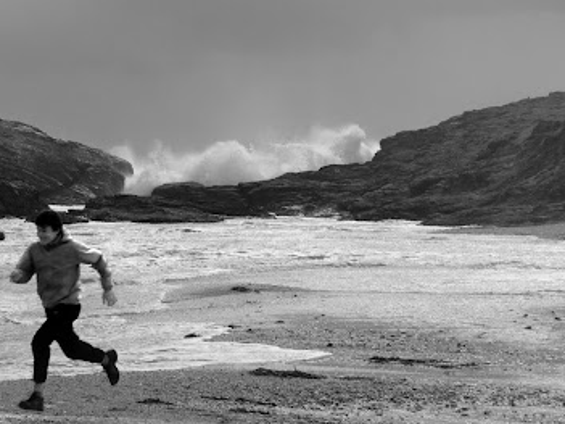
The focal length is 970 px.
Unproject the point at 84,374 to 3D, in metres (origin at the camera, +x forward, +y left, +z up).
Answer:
(11.68, 2.39, -1.96)

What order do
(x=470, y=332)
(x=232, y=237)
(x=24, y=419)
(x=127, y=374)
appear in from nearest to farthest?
(x=24, y=419)
(x=127, y=374)
(x=470, y=332)
(x=232, y=237)

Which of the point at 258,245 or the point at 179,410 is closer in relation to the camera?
the point at 179,410

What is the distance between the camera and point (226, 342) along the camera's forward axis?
15.2 meters

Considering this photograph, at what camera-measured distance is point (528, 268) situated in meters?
32.8

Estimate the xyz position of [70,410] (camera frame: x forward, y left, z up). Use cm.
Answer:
(917, 201, -188)

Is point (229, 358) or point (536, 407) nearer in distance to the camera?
point (536, 407)

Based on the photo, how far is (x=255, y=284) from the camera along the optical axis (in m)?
26.7

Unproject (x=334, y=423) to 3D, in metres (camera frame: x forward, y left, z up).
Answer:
(8.65, -0.45, -1.86)

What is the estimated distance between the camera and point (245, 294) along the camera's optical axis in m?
24.1

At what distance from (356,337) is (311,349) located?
1.45 metres

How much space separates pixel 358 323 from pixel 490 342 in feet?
11.0

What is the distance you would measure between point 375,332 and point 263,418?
7.40m

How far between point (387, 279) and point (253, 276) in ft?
15.4

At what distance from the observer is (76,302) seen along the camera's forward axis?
956cm

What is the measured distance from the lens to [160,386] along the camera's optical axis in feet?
34.5

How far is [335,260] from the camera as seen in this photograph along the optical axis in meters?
40.3

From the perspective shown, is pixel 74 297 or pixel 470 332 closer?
pixel 74 297

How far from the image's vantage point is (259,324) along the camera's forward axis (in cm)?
1759

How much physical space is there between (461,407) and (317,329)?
23.6ft

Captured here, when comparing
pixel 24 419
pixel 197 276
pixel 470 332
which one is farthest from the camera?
pixel 197 276

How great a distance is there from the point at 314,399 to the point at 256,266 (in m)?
27.5

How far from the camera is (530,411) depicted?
9.40 meters
